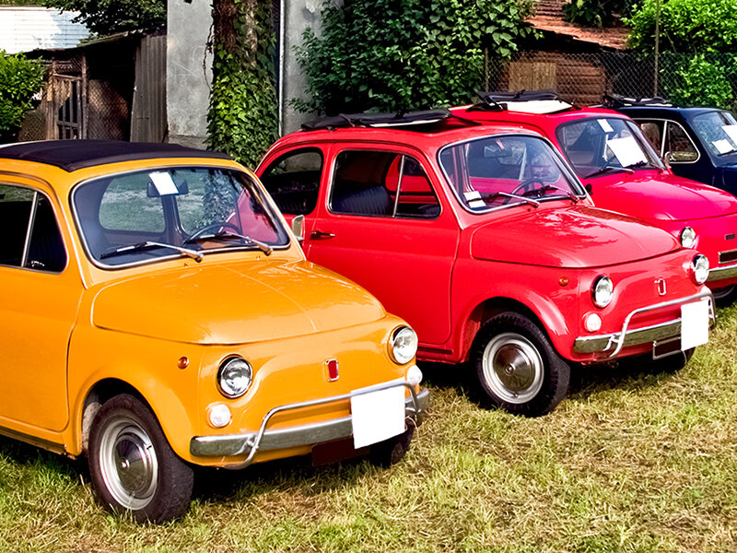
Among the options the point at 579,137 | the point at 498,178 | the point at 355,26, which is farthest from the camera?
the point at 355,26

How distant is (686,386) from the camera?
7.16m

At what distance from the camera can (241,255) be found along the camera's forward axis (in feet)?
18.9

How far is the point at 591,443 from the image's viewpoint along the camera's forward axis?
609 cm

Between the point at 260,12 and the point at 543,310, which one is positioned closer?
the point at 543,310

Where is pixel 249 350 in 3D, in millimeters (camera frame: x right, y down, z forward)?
(-515, 320, 4734)

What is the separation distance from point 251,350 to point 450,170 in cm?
272

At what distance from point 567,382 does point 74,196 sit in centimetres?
301

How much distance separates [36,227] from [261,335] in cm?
145

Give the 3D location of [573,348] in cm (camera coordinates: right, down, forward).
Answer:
(118, 42, 630)

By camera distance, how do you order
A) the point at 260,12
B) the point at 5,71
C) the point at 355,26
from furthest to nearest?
the point at 5,71, the point at 355,26, the point at 260,12

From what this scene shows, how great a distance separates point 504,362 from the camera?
263 inches

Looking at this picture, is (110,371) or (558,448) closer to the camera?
(110,371)

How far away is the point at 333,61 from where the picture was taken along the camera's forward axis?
53.6 ft

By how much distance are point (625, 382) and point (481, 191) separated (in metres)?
1.60

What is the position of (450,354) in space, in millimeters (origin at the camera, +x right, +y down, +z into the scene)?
(510, 487, 6863)

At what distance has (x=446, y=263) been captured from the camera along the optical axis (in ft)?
22.4

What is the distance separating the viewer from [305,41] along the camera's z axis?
17.5 m

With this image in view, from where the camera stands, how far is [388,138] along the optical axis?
729cm

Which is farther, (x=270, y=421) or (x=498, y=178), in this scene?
(x=498, y=178)

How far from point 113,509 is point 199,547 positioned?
1.64 feet

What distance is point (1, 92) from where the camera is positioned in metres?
22.9

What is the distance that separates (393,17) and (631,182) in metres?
7.79
